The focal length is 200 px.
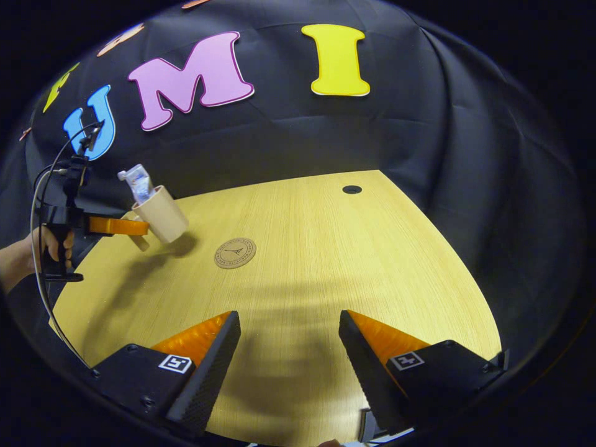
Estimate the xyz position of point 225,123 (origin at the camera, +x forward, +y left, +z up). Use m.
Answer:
(0.473, 0.200, 0.328)

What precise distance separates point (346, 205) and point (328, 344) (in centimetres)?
36.3

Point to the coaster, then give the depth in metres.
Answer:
(234, 253), 0.391 metres

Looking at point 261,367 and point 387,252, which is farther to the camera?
point 387,252

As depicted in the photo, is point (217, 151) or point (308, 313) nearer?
point (308, 313)

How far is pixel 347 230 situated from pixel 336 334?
0.792 ft

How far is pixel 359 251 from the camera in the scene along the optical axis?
1.142 ft

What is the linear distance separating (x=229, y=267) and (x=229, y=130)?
43.2cm

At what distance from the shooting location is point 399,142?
20.48 inches

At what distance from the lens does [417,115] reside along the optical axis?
438 millimetres

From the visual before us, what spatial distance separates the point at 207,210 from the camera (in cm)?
57.7

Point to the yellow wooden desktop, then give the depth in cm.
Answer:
(317, 261), 34.4 cm

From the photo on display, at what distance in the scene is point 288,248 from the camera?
386 millimetres

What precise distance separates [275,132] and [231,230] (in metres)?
0.337

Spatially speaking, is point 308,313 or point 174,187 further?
point 174,187

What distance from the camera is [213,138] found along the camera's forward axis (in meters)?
0.505

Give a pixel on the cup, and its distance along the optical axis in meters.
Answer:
(161, 214), 0.289 meters

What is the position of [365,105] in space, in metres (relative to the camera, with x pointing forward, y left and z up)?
(0.449, -0.200, 0.379)

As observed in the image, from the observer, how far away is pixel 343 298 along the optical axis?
10.64 inches

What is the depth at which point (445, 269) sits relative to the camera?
0.877 ft
